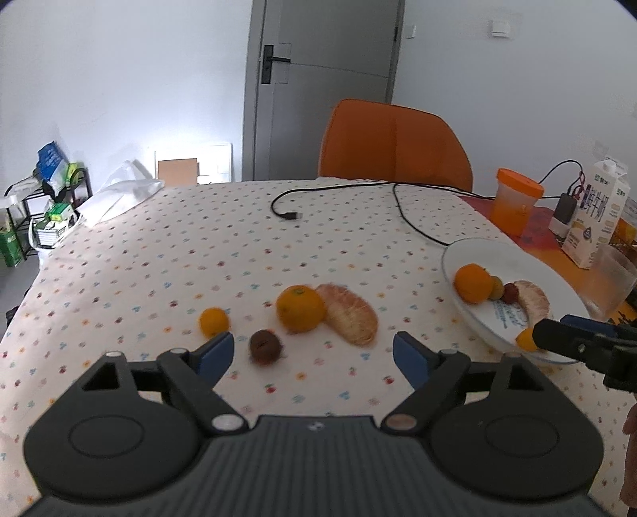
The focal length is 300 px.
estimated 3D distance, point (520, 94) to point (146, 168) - 73.5 inches.
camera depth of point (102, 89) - 43.5 inches.
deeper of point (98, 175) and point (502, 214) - Point (98, 175).
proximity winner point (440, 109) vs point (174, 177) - Point (440, 109).
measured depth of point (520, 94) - 29.3 inches.
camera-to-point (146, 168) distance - 57.4 inches.
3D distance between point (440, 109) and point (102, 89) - 71.0 inches.
